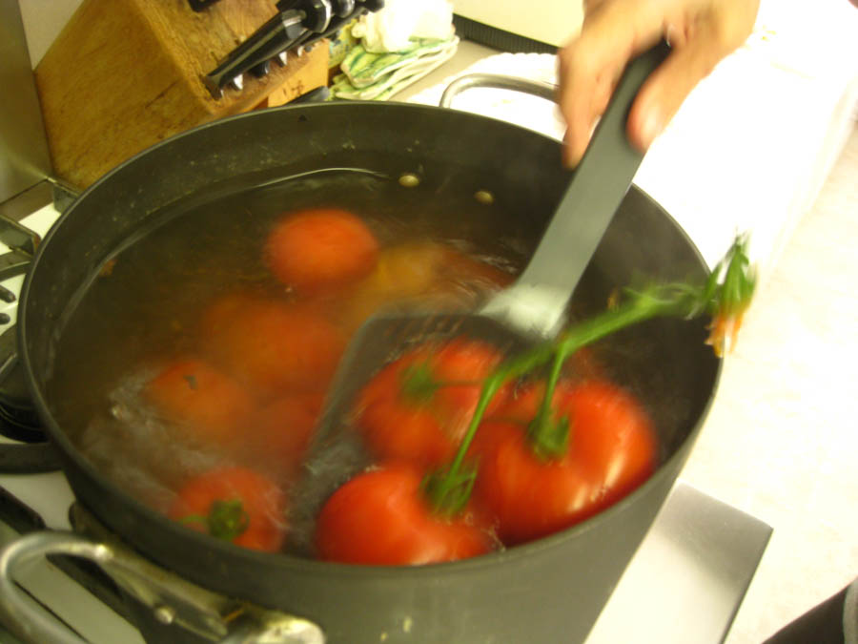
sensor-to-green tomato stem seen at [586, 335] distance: 48.7 centimeters
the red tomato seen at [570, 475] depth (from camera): 47.6 centimeters
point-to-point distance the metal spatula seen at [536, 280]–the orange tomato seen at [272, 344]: 13.1 centimeters
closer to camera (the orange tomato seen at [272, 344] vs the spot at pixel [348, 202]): the orange tomato seen at [272, 344]
